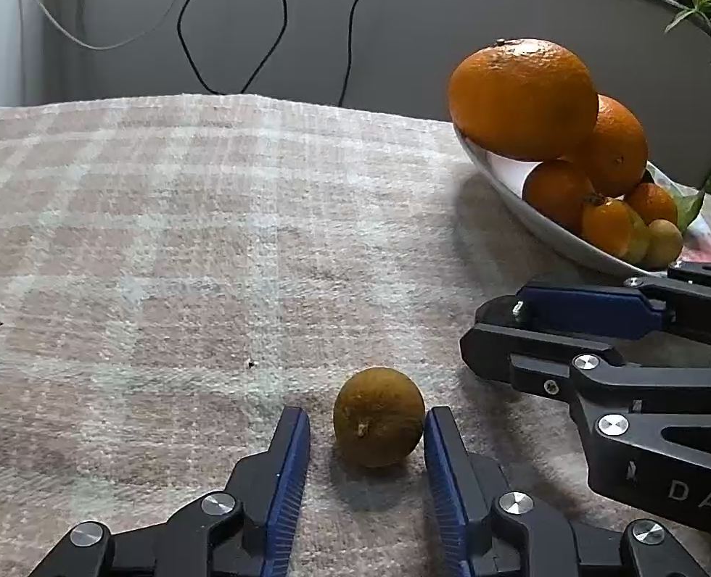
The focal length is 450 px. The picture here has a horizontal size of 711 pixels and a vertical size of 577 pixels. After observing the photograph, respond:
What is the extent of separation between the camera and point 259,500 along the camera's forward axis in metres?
0.08

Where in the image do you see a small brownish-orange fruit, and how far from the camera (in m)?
[379, 430], 0.110 m

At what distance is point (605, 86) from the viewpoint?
1.891ft

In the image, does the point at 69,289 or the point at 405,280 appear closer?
the point at 69,289

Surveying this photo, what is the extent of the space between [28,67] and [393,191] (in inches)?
17.76

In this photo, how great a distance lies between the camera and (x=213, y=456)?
113mm

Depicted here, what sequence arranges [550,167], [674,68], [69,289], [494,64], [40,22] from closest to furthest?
[69,289]
[494,64]
[550,167]
[40,22]
[674,68]

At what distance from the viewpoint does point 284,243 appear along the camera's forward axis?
0.588ft

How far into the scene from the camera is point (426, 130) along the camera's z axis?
28.6cm

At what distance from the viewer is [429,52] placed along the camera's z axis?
52.1 cm

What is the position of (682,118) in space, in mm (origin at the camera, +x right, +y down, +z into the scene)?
(606, -326, 627)

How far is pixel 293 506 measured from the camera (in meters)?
0.09

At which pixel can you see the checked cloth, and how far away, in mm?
(121, 258), 157 mm

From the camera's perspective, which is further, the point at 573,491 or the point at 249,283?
the point at 249,283

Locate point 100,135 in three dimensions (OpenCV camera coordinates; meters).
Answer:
(-0.145, -0.088, 0.215)

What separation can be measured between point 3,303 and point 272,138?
0.16 metres

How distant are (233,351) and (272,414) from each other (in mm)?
26

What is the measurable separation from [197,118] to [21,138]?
11.4cm

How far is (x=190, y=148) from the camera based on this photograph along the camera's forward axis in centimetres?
21.8
